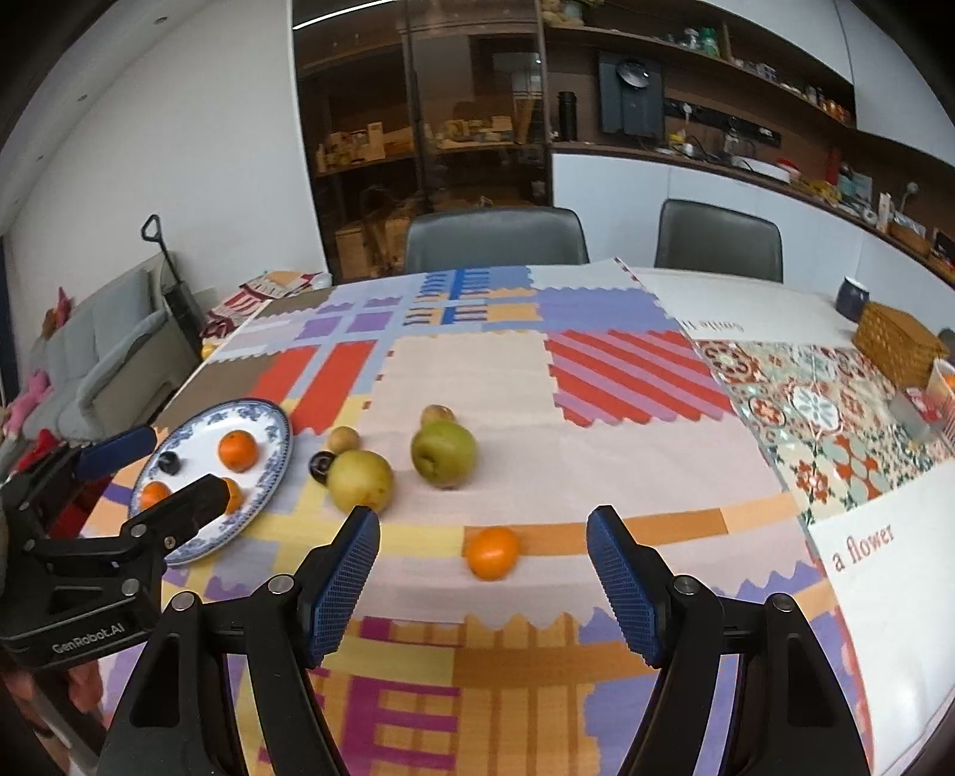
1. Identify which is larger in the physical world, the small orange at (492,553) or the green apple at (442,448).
the green apple
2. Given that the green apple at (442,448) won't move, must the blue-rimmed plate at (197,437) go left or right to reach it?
right
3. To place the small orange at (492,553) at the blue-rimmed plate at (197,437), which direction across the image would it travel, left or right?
left
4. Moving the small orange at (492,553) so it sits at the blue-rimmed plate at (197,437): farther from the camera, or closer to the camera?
farther
